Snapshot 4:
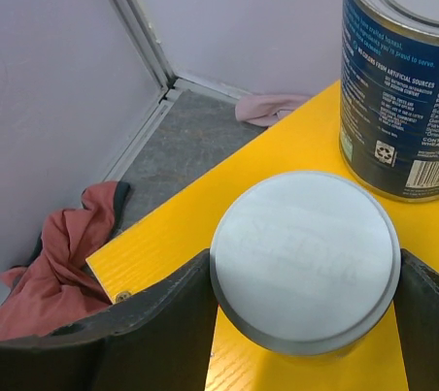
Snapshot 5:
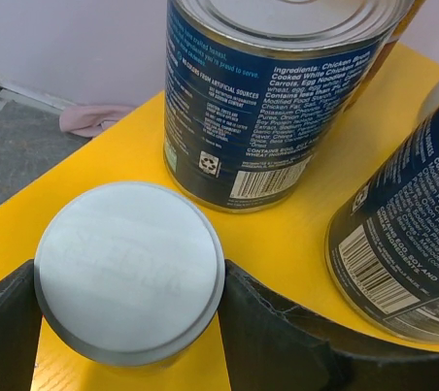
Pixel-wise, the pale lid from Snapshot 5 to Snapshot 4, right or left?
right
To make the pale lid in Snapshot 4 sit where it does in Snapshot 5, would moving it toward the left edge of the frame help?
yes
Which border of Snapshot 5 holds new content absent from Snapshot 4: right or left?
right
